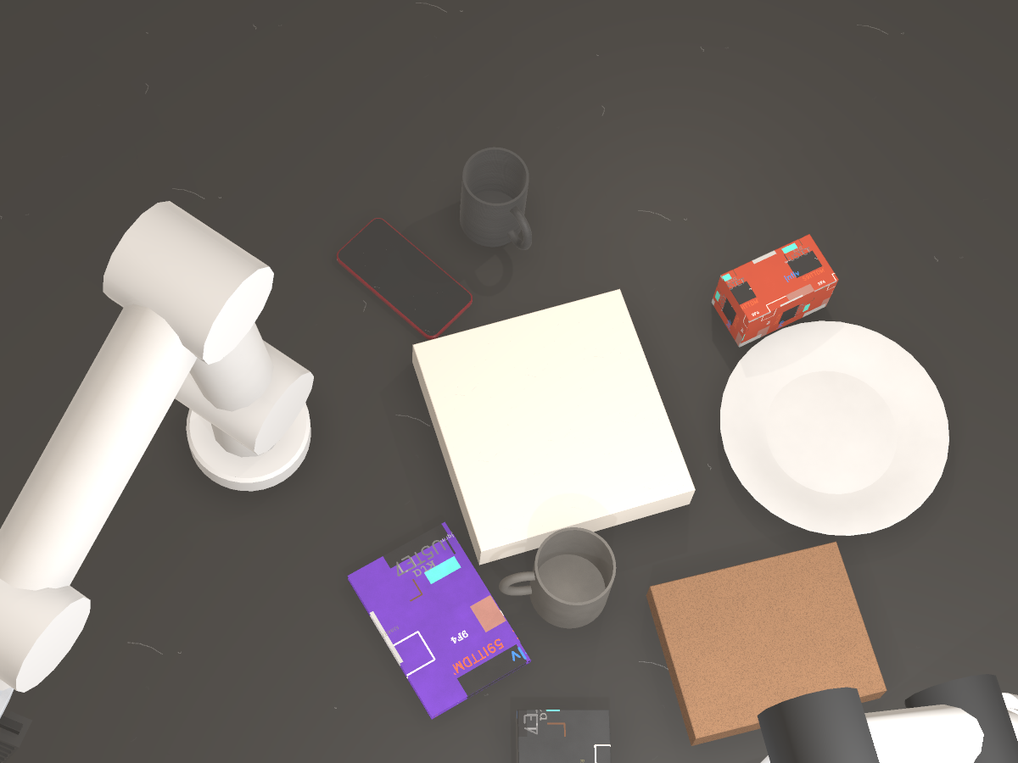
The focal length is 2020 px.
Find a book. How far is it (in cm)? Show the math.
Position in the image: (439, 620)
Opposite edges: (397, 549), (481, 689)
Size in the image = √((481 − 397)² + (689 − 549)²) = 163 px
Real size ≈ 18.1 cm
Depth = focal length × real size ÷ size in the image = 2020 × 18.1 ÷ 163 = 224.3 cm
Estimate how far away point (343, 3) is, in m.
2.509
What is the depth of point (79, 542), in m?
1.827
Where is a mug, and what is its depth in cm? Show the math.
Position in the image: (567, 577)
Opposite edges: (539, 614), (593, 532)
Size in the image = √((593 − 539)² + (614 − 532)²) = 98 px
Real size ≈ 10.8 cm
Depth = focal length × real size ÷ size in the image = 2020 × 10.8 ÷ 98 = 222.6 cm
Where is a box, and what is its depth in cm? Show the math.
Position in the image: (550, 425)
Opposite edges: (443, 455), (658, 393)
Size in the image = √((658 − 443)² + (455 − 393)²) = 224 px
Real size ≈ 25.4 cm
Depth = focal length × real size ÷ size in the image = 2020 × 25.4 ÷ 224 = 229.1 cm
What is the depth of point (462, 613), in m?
2.201
